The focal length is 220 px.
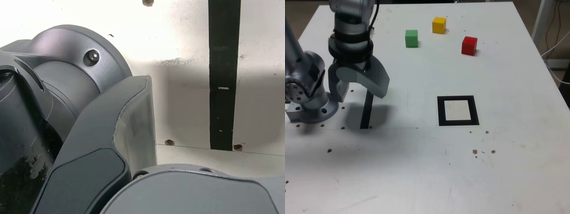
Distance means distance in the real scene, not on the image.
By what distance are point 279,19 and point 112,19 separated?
0.372 ft

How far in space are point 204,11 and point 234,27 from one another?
2.3 cm

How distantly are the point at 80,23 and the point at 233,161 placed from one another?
0.187 metres

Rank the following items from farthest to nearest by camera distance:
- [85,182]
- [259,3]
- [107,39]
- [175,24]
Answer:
[107,39] → [175,24] → [259,3] → [85,182]

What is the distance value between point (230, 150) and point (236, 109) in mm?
48

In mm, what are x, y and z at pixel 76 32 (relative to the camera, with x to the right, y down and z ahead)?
(-51, -58, 168)

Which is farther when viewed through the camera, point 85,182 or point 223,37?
point 223,37

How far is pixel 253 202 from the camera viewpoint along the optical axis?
0.051m

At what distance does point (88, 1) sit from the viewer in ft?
0.524

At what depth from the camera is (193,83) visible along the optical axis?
0.175 m

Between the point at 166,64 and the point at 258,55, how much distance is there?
6.7 centimetres

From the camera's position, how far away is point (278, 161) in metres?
0.197

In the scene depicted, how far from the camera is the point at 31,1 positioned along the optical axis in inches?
6.81

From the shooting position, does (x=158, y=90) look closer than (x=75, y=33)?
No

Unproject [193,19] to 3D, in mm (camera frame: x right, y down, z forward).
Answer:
(35, -60, 146)

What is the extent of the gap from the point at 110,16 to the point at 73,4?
0.031 meters

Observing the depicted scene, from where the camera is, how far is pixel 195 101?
18.5cm

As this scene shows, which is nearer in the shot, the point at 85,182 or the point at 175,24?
the point at 85,182

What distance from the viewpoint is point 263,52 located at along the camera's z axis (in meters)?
0.145

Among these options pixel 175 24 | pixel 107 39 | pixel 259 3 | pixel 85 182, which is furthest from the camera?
pixel 107 39

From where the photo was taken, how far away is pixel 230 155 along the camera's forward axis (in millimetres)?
208

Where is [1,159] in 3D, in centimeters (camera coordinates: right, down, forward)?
(-6.7, 2.5, 10.6)

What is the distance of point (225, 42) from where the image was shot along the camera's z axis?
0.489 ft
